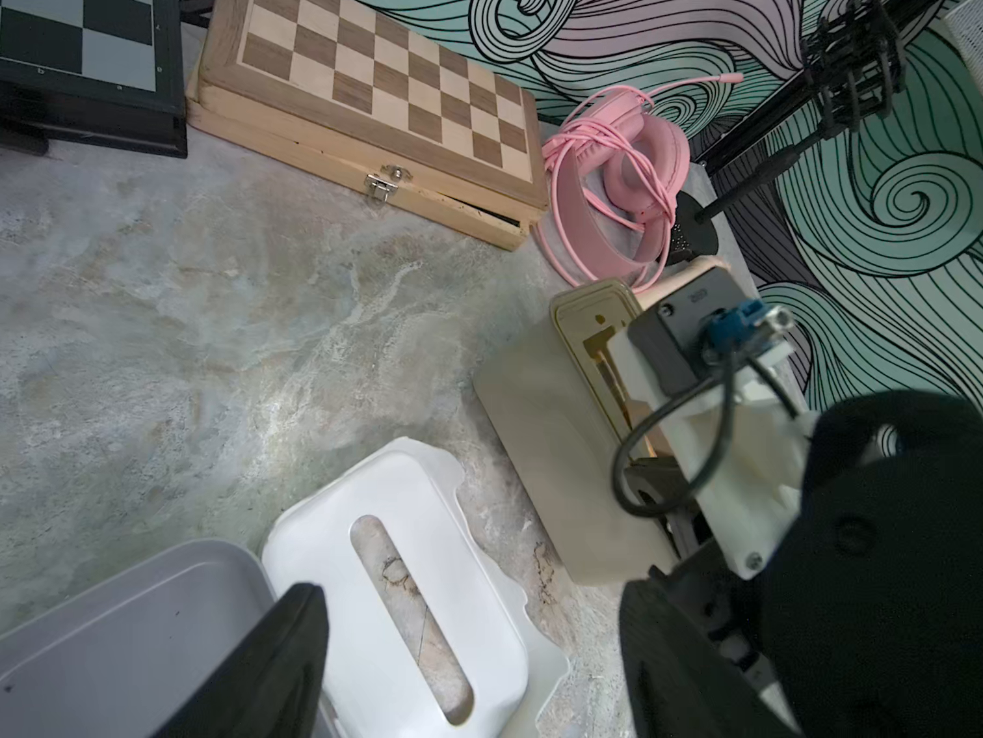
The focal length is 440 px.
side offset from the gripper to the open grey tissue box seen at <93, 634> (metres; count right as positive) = -0.18
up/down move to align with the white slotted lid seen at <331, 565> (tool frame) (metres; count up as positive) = -0.14
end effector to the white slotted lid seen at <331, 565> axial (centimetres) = 12
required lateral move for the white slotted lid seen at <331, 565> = left
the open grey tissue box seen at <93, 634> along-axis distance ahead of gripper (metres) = 0.07
